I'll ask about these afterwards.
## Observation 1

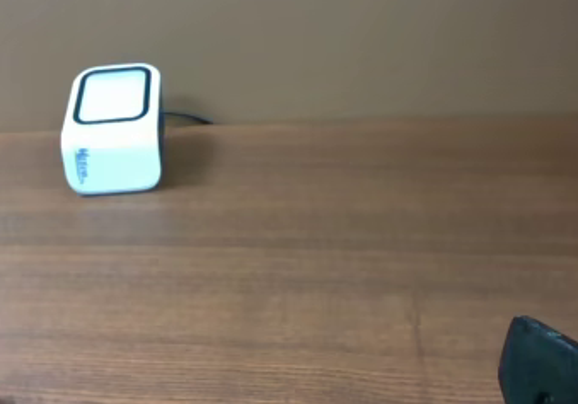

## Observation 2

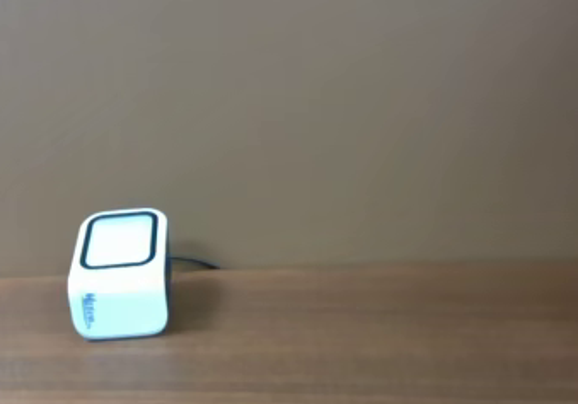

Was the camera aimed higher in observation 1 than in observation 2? No
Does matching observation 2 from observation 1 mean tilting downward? No
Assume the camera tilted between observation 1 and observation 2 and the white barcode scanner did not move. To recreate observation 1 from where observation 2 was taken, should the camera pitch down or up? Down
